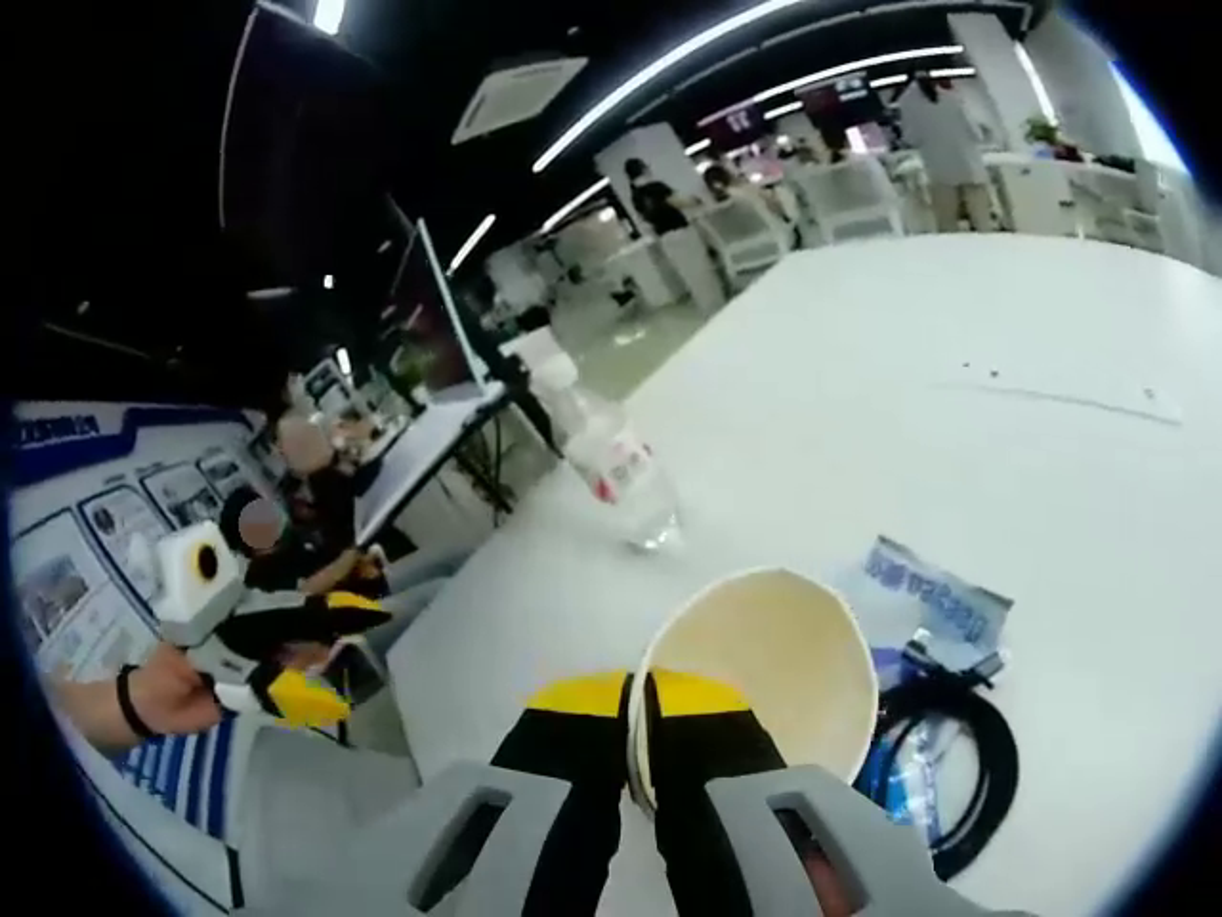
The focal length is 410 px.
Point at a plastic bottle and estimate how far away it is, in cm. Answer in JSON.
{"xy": [600, 444], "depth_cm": 28.6}
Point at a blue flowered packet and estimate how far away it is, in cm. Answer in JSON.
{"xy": [961, 612], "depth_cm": 15.3}
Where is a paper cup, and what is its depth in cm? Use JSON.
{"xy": [774, 635], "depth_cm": 11.4}
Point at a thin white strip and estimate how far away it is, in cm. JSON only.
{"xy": [485, 224], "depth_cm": 384.7}
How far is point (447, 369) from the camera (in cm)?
52.6
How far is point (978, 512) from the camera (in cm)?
20.0
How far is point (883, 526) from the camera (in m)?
0.243
